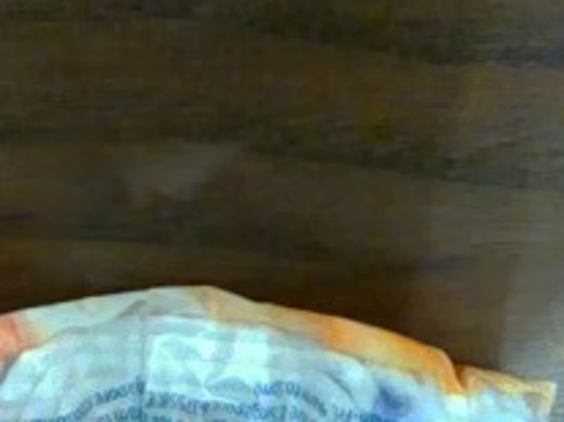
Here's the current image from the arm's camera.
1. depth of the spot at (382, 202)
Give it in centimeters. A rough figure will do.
8 centimeters
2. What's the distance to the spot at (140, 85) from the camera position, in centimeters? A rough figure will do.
7 centimeters
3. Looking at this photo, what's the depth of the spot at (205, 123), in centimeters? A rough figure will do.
8 centimeters
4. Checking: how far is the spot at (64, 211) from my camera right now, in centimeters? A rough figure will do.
8 centimeters
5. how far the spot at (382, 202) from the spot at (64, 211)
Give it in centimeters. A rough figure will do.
3 centimeters
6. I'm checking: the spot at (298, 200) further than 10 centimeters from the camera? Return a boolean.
false
